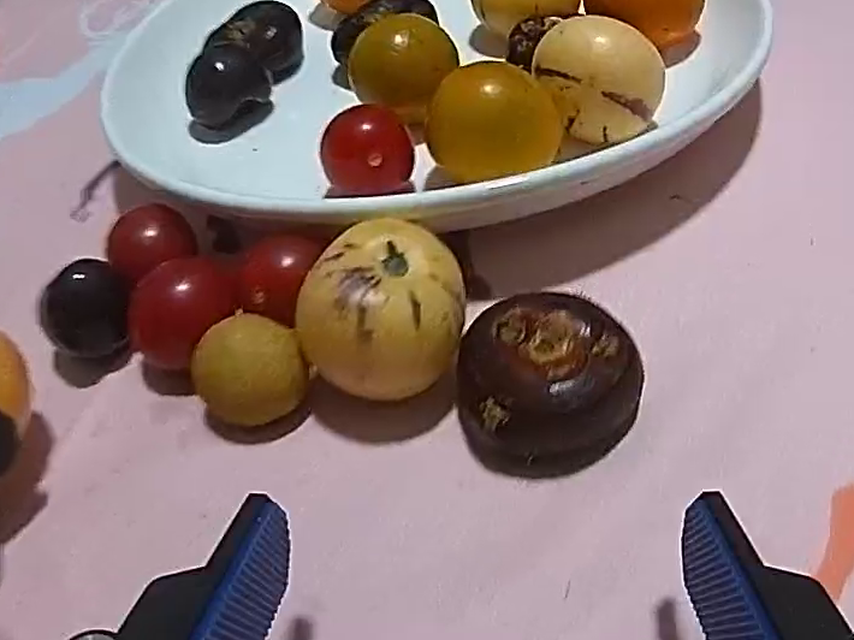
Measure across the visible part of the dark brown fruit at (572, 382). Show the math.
True size ≈ 4.1 cm
Edge pixels: (457, 382), (642, 382)
Apparent size = 642 − 457 = 185 px
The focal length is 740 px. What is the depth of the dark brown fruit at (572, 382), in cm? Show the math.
Distance from the camera = focal length × true size / apparent size = 740 × 4.1 / 185 = 16.4 cm
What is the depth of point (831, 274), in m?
0.194
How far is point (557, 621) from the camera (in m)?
0.138
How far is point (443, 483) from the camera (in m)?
0.163
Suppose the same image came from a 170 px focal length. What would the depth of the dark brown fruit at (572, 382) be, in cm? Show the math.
Distance from the camera = focal length × true size / apparent size = 170 × 4.1 / 185 = 3.8 cm
